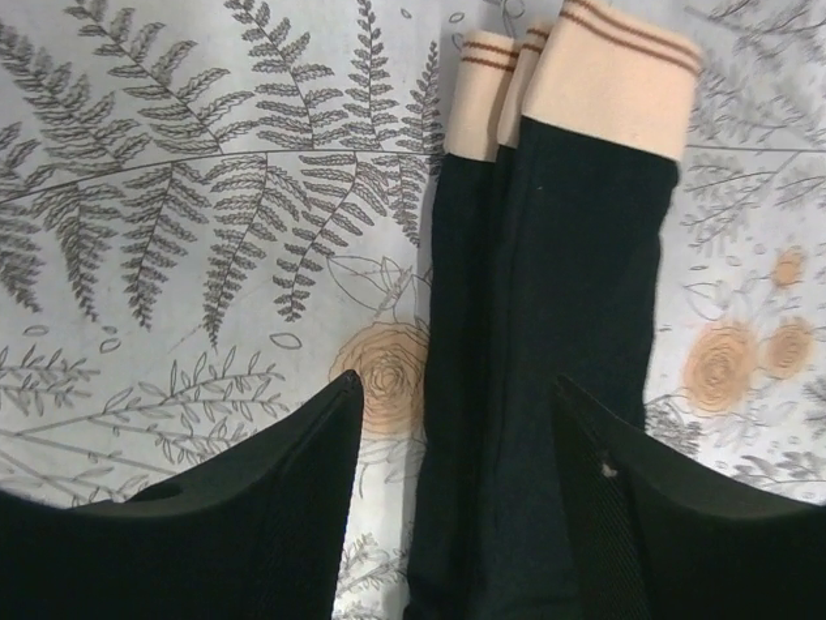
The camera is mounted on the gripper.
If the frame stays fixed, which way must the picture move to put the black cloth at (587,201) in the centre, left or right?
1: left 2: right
1: left

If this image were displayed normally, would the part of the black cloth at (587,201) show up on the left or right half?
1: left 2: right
2: right

